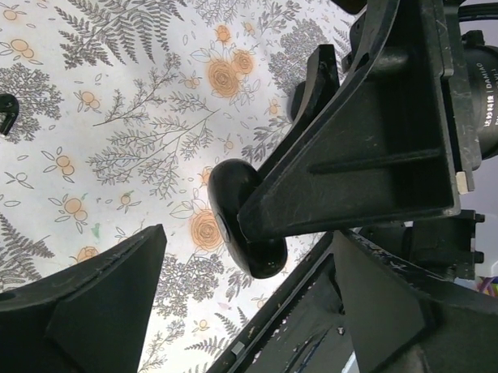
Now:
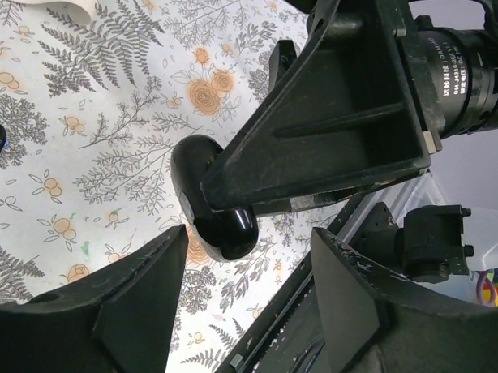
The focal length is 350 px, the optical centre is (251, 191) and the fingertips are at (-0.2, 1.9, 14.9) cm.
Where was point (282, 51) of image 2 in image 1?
[322, 57]
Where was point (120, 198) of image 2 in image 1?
[133, 180]
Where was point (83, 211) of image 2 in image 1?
[95, 192]
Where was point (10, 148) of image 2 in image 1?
[23, 122]
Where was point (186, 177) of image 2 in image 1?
[220, 195]
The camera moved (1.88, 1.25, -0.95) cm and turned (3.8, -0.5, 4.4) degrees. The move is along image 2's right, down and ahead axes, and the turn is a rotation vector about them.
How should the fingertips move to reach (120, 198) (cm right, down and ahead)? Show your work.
In image 1: (133, 180)
Lens distortion: small
Corrected for the turn = (133, 180) rotated by (-3.8, 0.5, -4.4) degrees = (137, 212)
Disparity in x = 137 - 120 = 17 px
Pixels from centre = 137 - 251 = -114 px
Depth = (focal length * move right - pixels from centre * move ahead) / disparity = (350 * 1.88 - (-114) * (-0.95)) / 17 = (658 - 108.3) / 17 = 549.7 / 17 = 32.3 cm
Right of the camera = (x - centre x) * depth / focal length = (120 - 251) * 32.3 / 350 = -12.1 cm
Down from the camera = (y - centre y) * depth / focal length = (198 - 191) * 32.3 / 350 = 0.6 cm
Offset = (right, down, depth) - fingertips = (-12.1, 0.6, 32.3) - (-0.2, 1.9, 14.9) = (-11.9, -1.3, 17.4) cm
Between the fingers? no
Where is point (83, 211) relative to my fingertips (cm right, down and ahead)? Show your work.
In image 1: (95, 192)
Lens distortion: small
Corrected for the turn = (95, 192) rotated by (-3.8, 0.5, -4.4) degrees = (100, 227)
Disparity in x = 100 - 83 = 17 px
Pixels from centre = 100 - 251 = -151 px
Depth = (focal length * move right - pixels from centre * move ahead) / disparity = (350 * 1.88 - (-151) * (-0.95)) / 17 = (658 - 143.45) / 17 = 514.55 / 17 = 30.3 cm
Right of the camera = (x - centre x) * depth / focal length = (83 - 251) * 30.3 / 350 = -14.5 cm
Down from the camera = (y - centre y) * depth / focal length = (211 - 191) * 30.3 / 350 = 1.7 cm
Offset = (right, down, depth) - fingertips = (-14.5, 1.7, 30.3) - (-0.2, 1.9, 14.9) = (-14.3, -0.2, 15.4) cm
Between the fingers? no
